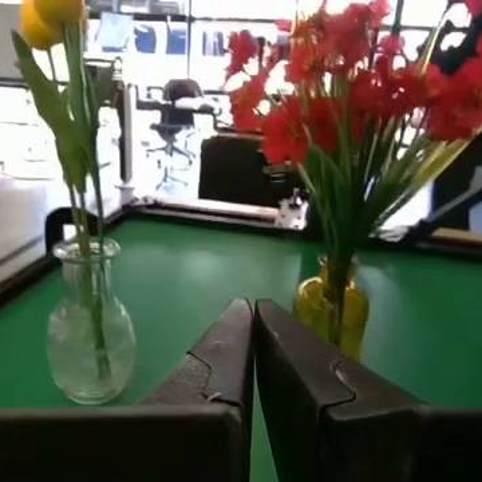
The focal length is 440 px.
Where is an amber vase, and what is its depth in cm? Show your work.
Position in the image: (336, 319)
Edges: (295, 299), (367, 312)
Apparent size = sqrt((367 - 295)**2 + (312 - 299)**2) = 73 px
Actual size ~ 6.1 cm
Depth = focal length * actual size / apparent size = 440 * 6.1 / 73 = 36.8 cm
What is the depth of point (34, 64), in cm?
31.2
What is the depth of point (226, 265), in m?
0.65
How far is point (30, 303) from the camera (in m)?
0.52
